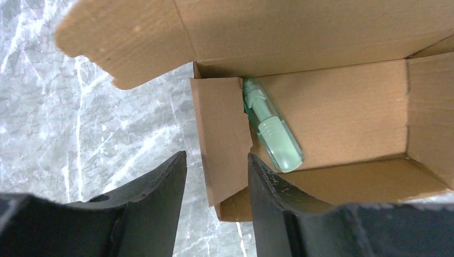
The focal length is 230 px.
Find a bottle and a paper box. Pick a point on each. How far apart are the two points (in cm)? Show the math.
Bottle: pixel (276, 137), depth ≈ 19.1 cm
Paper box: pixel (361, 93), depth ≈ 20.3 cm
Offset across the image ≈ 8.7 cm
Depth offset = 20.3 − 19.1 = 1.2 cm
Straight-line distance = √(offset across the image² + depth offset²) = √(8.7² + 1.2²) = 8.8 cm
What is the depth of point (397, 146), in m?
0.209
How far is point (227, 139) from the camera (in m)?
0.169
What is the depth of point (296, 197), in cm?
7.8
